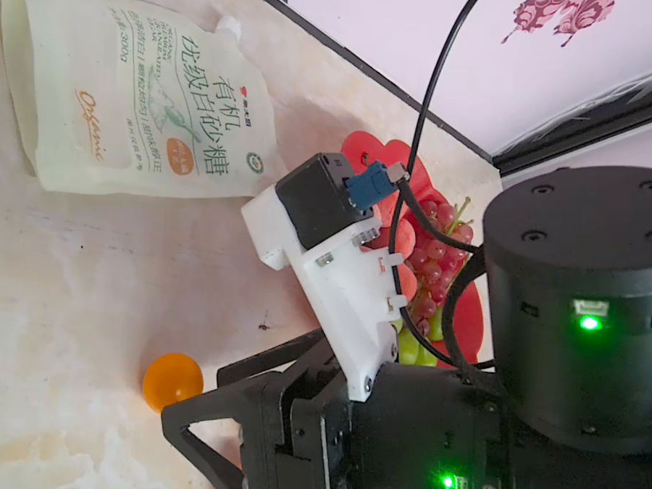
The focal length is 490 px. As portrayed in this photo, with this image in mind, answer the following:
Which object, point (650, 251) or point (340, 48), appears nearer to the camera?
point (650, 251)

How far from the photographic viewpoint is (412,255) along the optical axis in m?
0.492

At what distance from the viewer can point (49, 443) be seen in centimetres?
22.0

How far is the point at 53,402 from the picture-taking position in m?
0.226

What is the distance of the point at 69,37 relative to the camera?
25.3 centimetres

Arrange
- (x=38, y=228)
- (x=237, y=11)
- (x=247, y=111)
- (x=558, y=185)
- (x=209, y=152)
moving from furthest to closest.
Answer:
(x=237, y=11), (x=247, y=111), (x=209, y=152), (x=38, y=228), (x=558, y=185)

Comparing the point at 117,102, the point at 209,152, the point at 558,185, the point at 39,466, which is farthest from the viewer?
the point at 209,152

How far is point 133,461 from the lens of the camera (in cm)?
25.1

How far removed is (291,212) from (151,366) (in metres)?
0.129

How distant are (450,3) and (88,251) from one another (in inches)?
19.59

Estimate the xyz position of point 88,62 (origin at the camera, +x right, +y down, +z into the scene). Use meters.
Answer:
(-0.137, -0.097, 0.263)

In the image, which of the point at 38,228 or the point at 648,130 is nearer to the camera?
the point at 38,228

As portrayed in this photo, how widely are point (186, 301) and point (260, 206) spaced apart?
130 mm

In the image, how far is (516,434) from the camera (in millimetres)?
176

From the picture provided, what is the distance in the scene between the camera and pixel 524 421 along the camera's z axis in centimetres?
16.4

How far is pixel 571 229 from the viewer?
14.6 centimetres

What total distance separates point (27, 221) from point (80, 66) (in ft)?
0.283

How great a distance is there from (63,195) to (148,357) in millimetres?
99

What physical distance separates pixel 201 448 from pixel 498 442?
0.430 feet

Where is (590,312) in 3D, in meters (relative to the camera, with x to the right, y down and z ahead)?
(0.066, 0.016, 0.133)

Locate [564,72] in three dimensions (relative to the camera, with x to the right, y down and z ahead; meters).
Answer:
(0.337, -0.232, 0.756)

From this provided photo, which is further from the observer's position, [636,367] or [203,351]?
[203,351]

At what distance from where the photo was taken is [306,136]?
453 mm
